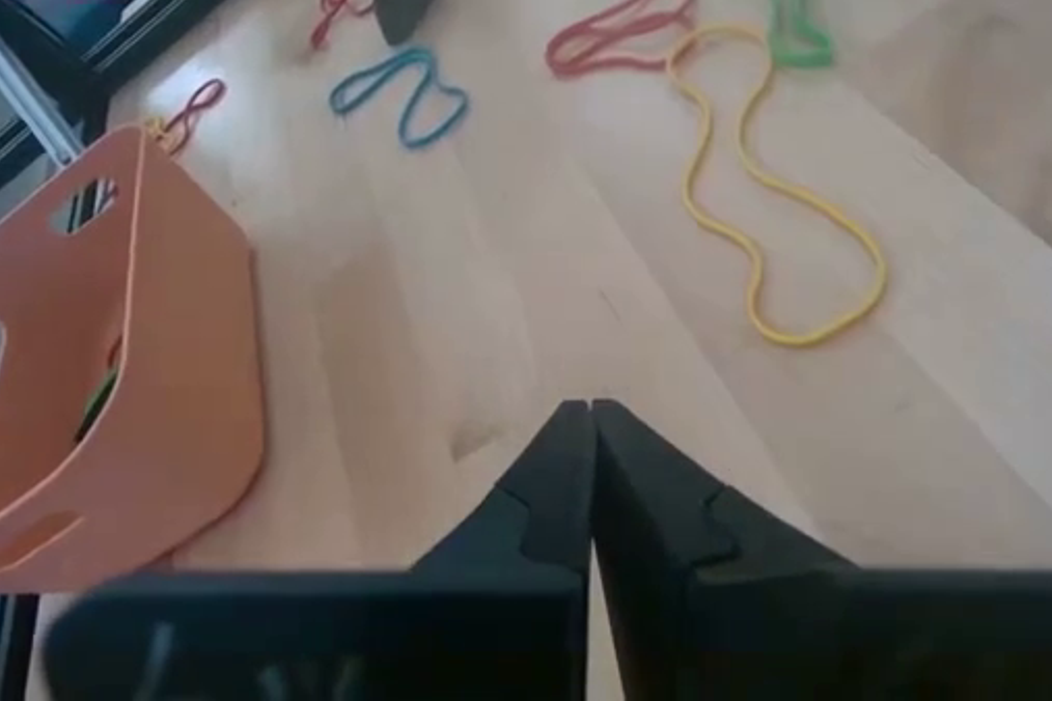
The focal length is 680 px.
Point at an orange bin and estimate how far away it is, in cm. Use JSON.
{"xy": [137, 285], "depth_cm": 25.1}
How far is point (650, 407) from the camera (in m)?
0.214
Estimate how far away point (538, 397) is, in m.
0.237
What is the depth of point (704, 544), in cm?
6.4
